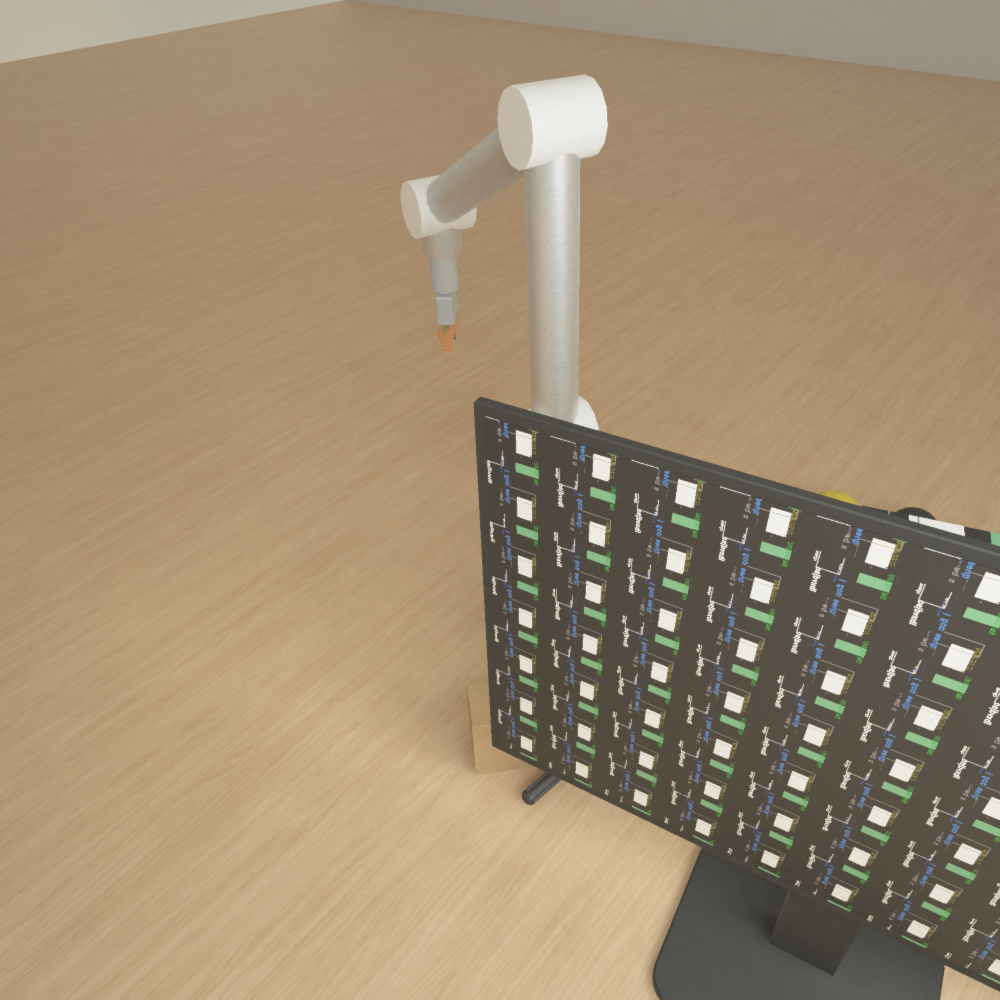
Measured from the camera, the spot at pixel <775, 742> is 2 ft away.
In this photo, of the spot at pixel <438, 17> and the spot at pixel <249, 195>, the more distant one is the spot at pixel <438, 17>.
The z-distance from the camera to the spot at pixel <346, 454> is 4 ft.
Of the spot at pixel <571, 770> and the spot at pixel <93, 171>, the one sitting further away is the spot at pixel <93, 171>.
